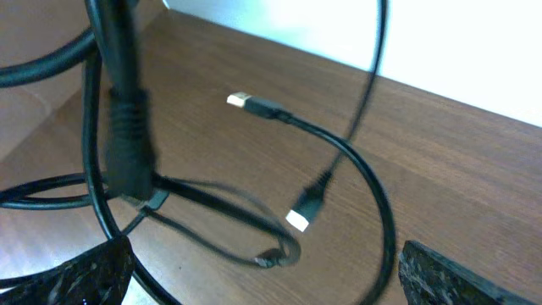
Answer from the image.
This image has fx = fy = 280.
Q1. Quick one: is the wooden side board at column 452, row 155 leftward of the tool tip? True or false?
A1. false

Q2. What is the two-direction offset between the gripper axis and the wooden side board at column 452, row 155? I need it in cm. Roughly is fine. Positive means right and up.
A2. (27, -10)

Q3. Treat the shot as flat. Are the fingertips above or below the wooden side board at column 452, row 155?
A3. below

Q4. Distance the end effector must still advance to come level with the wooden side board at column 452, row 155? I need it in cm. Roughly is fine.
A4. 29

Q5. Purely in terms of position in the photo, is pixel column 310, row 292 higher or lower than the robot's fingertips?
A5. lower

